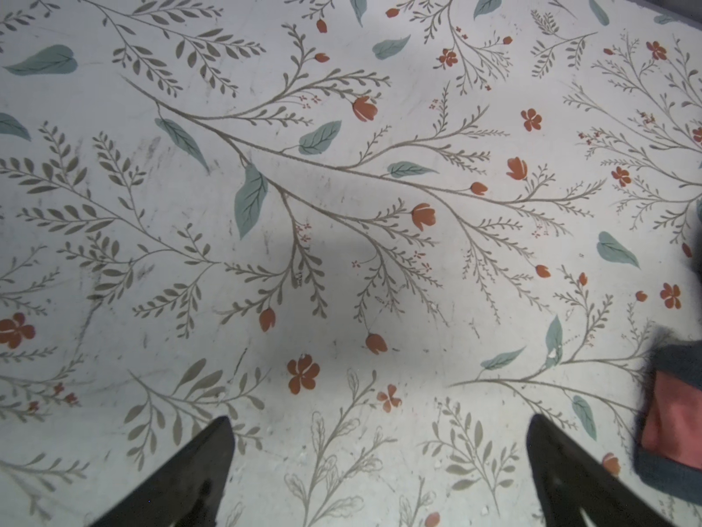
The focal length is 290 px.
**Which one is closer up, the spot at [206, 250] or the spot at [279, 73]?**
The spot at [206, 250] is the nearer one.

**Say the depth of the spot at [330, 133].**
About 7.1 inches from the camera.

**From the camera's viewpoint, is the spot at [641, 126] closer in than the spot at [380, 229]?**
no

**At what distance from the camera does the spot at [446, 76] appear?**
7.8 inches, roughly.

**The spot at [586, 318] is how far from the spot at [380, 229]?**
Approximately 5.3 inches.

